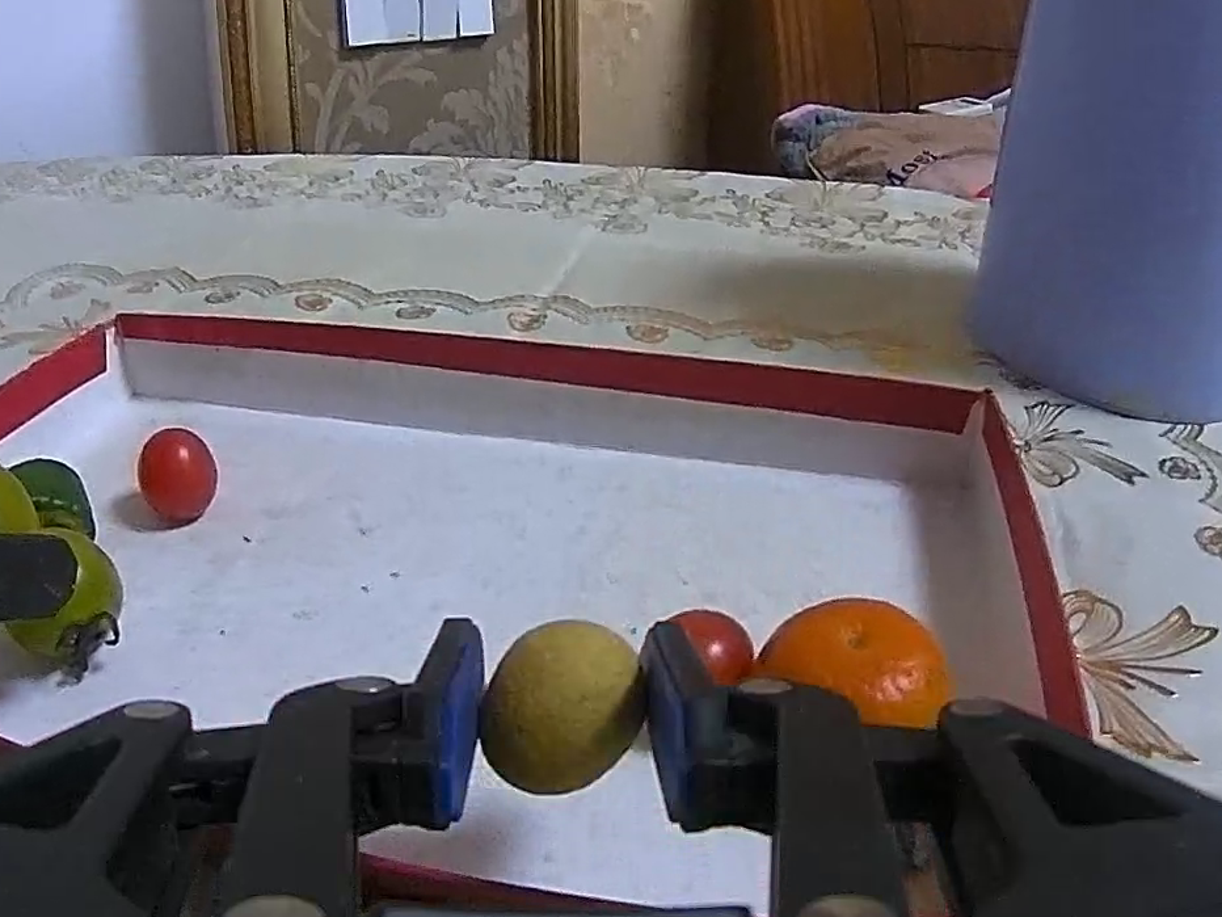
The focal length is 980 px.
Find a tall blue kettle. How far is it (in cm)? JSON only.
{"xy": [1153, 238], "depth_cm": 32.5}
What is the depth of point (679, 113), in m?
1.259
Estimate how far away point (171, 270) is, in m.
0.496
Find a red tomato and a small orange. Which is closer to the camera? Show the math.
Red tomato: at (177, 475), depth ≈ 27.7 cm
Small orange: at (868, 652), depth ≈ 18.8 cm
Depths: 18.8 < 27.7
Closer: small orange
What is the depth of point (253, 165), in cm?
68.5
